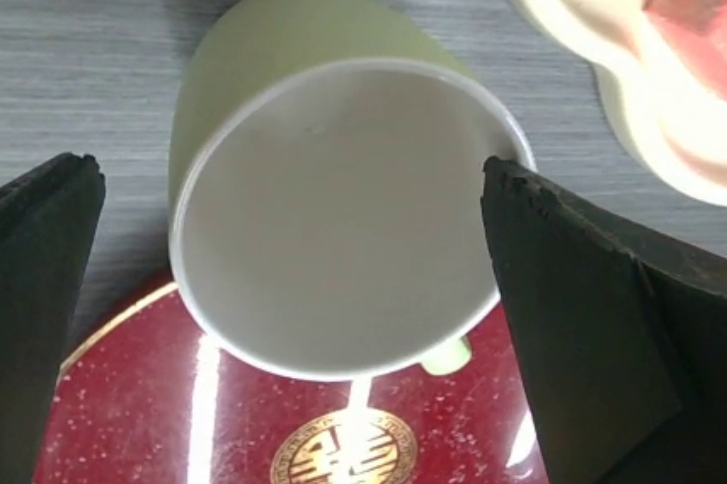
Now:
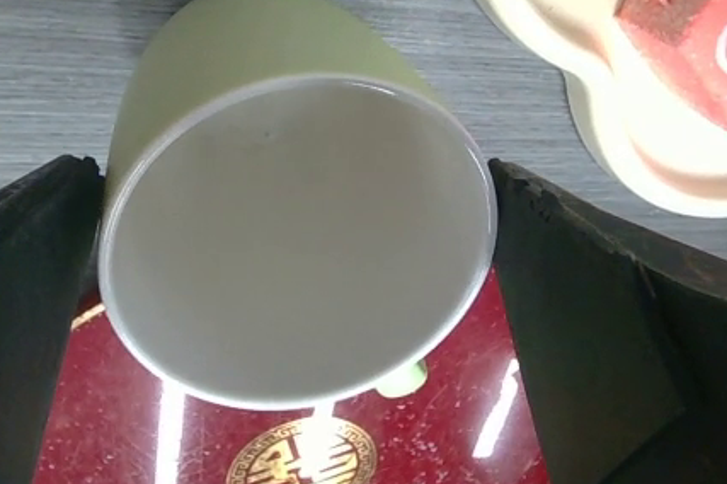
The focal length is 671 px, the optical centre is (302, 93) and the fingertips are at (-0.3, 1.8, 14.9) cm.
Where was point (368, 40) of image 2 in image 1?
[407, 32]
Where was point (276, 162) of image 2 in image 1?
[323, 149]
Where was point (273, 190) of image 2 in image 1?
[321, 174]
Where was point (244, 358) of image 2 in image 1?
[299, 328]
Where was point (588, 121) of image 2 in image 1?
[619, 114]
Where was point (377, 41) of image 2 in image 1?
[415, 34]
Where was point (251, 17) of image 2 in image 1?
[296, 14]
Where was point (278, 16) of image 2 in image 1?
[321, 12]
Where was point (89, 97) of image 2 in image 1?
[140, 96]
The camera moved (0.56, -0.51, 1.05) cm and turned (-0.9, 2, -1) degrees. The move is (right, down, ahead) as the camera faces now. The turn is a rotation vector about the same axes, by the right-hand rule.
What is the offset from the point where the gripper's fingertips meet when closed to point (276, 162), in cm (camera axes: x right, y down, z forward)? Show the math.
In image 1: (323, 149)
Lens distortion: small
Without the rotation = (323, 149) rotated by (0.9, -2, 1) degrees = (299, 139)
Shift in x = 299 − 276 = 23 px
Pixels from centre = 299 − 302 = -3 px
Depth = (focal length × move right − pixels from centre × move ahead) ÷ shift = (671 × 0.56 − (-3) × 1.05) ÷ 23 = (375.76 − (-3.15)) ÷ 23 = 378.91 ÷ 23 = 16.5 cm
Right of the camera = (x − centre x) × depth ÷ focal length = (276 − 302) × 16.5 ÷ 671 = -0.6 cm
Down from the camera = (y − centre y) × depth ÷ focal length = (162 − 93) × 16.5 ÷ 671 = 1.7 cm
From the fingertips = (right, down, depth) − fingertips = (-0.6, 1.7, 16.5) − (-0.3, 1.8, 14.9) = (-0.3, -0.1, 1.6) cm
Between the fingers? maybe
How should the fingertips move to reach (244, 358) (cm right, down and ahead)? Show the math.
In image 1: (299, 328)
Lens distortion: small
Without the rotation = (299, 328) rotated by (0.9, -2, 1) degrees = (272, 316)
Shift in y = 316 − 358 = -42 px
Pixels from centre = 316 − 93 = 223 px
Depth = (focal length × move down − pixels from centre × move ahead) ÷ shift = (671 × (-0.51) − 223 × 1.05) ÷ (-42) = (-342.21 − 234.15) ÷ (-42) = -576.36 ÷ (-42) = 13.7 cm
Right of the camera = (x − centre x) × depth ÷ focal length = (244 − 302) × 13.7 ÷ 671 = -1.2 cm
Down from the camera = (y − centre y) × depth ÷ focal length = (358 − 93) × 13.7 ÷ 671 = 5.4 cm
From the fingertips = (right, down, depth) − fingertips = (-1.2, 5.4, 13.7) − (-0.3, 1.8, 14.9) = (-0.9, 3.6, -1.2) cm
Between the fingers? maybe
